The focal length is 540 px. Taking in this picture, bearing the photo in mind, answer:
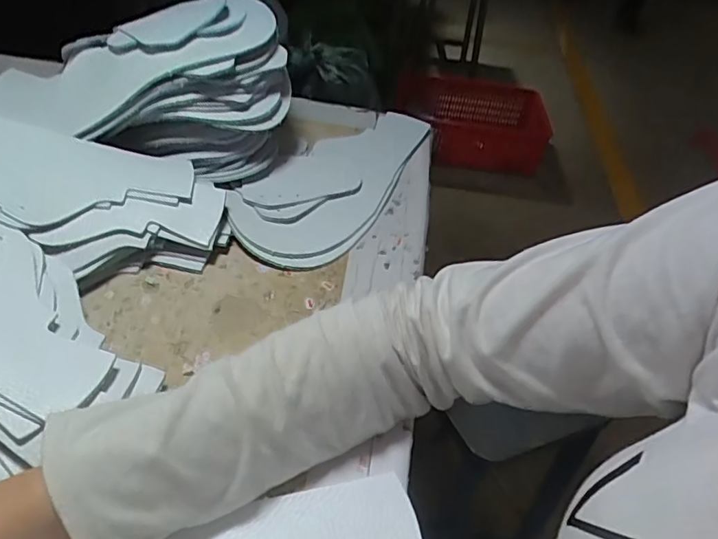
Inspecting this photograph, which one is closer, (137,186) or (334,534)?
(334,534)

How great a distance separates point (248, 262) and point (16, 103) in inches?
10.19

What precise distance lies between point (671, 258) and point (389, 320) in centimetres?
15.1

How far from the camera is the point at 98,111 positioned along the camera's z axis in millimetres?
471

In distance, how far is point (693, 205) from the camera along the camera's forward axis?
236mm

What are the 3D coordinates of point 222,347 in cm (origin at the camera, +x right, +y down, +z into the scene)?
(-10.0, 5.7, 39.0)

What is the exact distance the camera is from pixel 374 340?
319mm

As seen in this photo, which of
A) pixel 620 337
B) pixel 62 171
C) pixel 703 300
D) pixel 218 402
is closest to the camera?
pixel 703 300

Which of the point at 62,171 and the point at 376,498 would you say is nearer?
the point at 376,498

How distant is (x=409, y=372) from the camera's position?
1.063 feet

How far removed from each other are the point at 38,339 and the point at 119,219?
0.401ft

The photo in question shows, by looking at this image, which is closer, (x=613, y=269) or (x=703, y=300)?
(x=703, y=300)

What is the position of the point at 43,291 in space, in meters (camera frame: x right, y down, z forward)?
(-0.213, 0.015, 0.352)

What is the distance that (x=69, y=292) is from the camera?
14.59 inches

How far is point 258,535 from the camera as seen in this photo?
0.297 m

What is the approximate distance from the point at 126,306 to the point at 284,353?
0.546 ft

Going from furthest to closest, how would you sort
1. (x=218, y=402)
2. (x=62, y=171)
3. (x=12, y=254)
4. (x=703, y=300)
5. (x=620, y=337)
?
1. (x=62, y=171)
2. (x=12, y=254)
3. (x=218, y=402)
4. (x=620, y=337)
5. (x=703, y=300)

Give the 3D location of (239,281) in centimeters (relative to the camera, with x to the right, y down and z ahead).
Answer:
(-9.8, 1.0, 43.8)

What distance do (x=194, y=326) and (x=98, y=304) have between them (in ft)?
0.254

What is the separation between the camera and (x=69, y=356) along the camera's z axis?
1.056 ft

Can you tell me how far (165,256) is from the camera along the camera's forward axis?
0.436m

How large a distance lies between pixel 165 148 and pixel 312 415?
0.297 meters

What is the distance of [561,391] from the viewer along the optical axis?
27.7 cm
